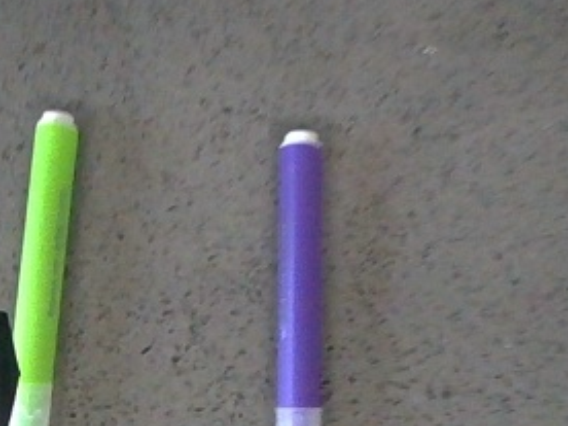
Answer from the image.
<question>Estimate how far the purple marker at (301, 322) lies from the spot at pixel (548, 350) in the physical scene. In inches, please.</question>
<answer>3.5 in.</answer>
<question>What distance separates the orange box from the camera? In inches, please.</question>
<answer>This image doesn't seem to have an orange box in it.</answer>
